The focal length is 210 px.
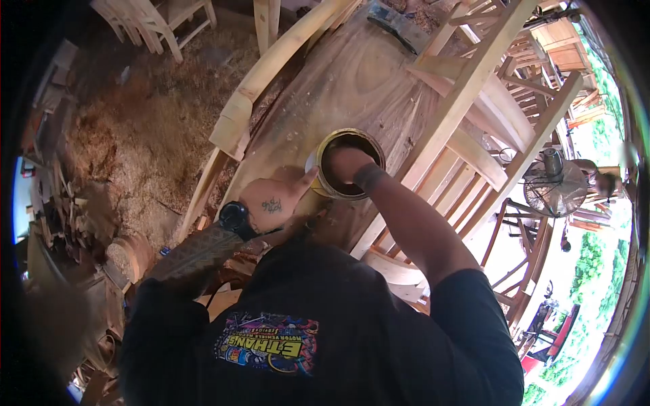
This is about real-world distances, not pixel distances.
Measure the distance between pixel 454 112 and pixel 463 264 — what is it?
0.336m

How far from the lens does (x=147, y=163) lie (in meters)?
0.818

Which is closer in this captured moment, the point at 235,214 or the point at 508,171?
the point at 235,214

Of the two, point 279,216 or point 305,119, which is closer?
point 279,216

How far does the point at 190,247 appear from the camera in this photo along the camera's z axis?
0.904 feet

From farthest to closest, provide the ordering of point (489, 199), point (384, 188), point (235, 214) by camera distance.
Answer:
point (489, 199)
point (384, 188)
point (235, 214)

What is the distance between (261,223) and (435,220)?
0.283 meters

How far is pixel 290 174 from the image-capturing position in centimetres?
59.6

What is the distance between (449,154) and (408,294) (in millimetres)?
552

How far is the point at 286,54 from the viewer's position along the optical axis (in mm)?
316

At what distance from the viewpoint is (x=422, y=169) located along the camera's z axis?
462mm

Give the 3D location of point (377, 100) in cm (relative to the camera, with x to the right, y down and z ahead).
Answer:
(14.9, -37.1, 63.8)

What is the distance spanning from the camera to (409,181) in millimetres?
476

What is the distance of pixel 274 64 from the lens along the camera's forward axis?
31.0 cm

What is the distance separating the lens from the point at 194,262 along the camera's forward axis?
27.2cm

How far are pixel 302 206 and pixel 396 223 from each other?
0.318 metres

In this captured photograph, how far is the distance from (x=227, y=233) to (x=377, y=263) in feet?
1.482

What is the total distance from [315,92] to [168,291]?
2.118 ft

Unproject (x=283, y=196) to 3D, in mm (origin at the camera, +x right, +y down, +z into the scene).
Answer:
(-86, -21, 351)

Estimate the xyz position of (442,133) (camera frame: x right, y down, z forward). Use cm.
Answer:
(24.6, -17.0, 40.4)

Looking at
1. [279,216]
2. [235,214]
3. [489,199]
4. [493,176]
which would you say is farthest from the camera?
[489,199]

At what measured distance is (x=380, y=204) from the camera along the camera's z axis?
0.392 meters

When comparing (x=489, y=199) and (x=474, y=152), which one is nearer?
(x=474, y=152)
